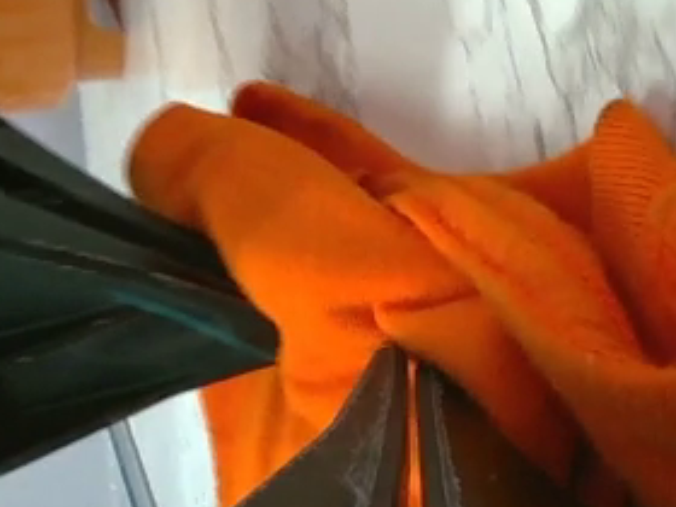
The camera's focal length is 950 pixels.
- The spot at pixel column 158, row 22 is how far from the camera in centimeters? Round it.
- 39 centimetres
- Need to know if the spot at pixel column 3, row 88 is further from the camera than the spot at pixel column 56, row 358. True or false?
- true
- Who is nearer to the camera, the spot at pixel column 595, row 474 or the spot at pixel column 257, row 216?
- the spot at pixel column 595, row 474
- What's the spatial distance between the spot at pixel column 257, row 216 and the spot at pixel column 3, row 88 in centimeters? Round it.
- 30 centimetres
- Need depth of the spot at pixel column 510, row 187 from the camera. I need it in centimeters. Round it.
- 13 centimetres
